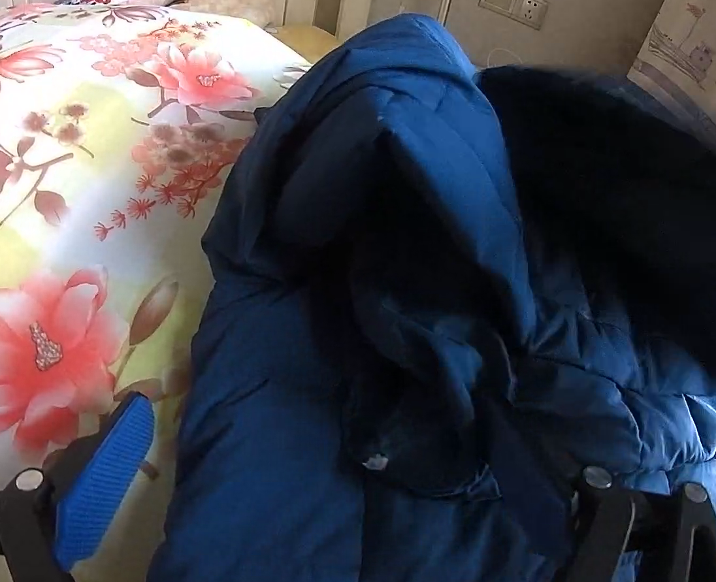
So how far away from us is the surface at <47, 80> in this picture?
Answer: 0.162 m
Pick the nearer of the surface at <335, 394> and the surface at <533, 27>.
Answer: the surface at <335, 394>
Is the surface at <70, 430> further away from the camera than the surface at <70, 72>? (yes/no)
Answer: no
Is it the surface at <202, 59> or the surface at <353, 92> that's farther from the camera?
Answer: the surface at <202, 59>
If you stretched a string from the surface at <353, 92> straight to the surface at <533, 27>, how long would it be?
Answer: 1.042 m
